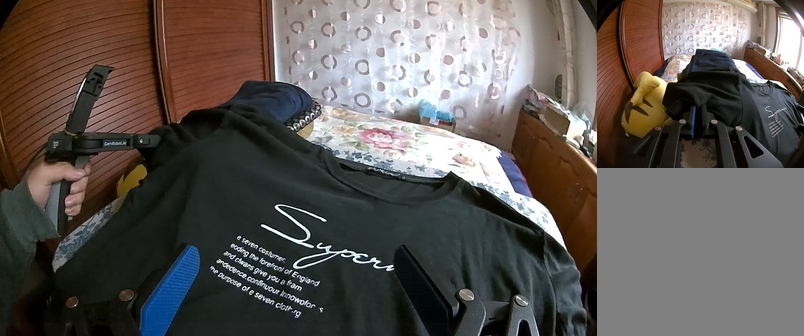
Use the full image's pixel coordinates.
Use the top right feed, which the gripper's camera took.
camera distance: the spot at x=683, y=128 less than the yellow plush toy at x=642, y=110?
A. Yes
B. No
A
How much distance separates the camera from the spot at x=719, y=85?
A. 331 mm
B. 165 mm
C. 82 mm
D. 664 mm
B
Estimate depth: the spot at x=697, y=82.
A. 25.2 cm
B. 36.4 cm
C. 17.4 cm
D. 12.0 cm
C
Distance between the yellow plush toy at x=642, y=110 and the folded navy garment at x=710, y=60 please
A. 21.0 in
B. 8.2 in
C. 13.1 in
C
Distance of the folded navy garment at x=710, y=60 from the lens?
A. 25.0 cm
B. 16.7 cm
A
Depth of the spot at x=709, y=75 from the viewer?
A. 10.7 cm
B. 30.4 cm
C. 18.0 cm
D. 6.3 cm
C
